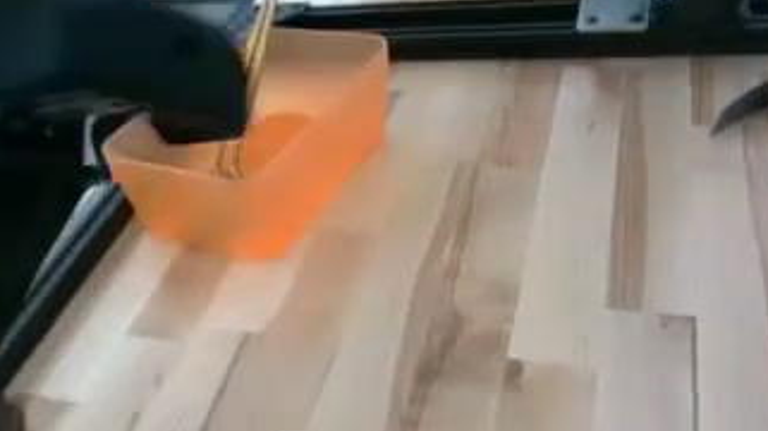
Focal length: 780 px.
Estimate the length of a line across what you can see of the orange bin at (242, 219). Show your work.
Real size ≈ 19.8 cm
Edge pixels: (145, 226), (389, 71)
Size in the image = √((389 - 145)² + (226 - 71)²) = 289 px
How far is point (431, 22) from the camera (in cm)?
65.4
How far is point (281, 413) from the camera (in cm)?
39.7
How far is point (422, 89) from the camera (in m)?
0.603
